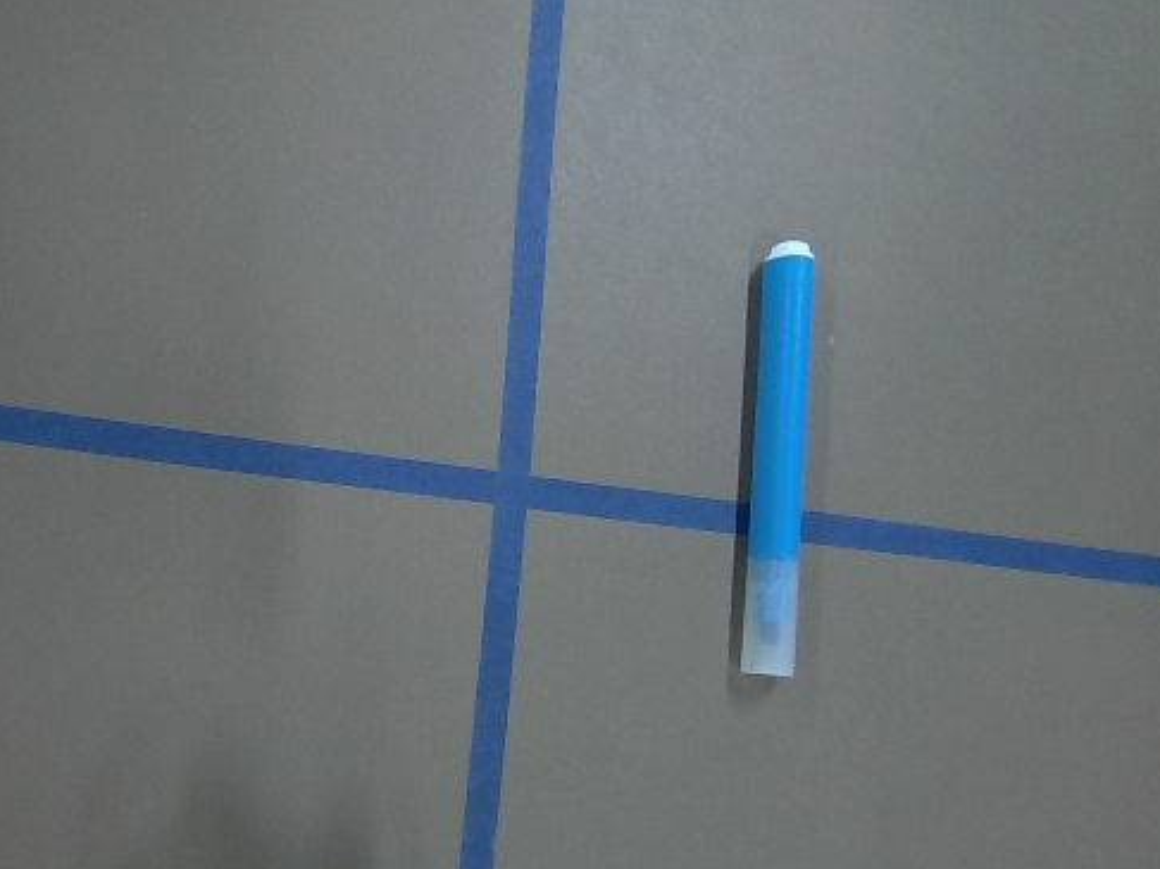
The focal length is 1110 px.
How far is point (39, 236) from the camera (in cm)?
31.4
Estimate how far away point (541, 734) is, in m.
0.323
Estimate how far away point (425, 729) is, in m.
0.318
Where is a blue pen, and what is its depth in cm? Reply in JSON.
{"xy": [770, 629], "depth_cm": 32.8}
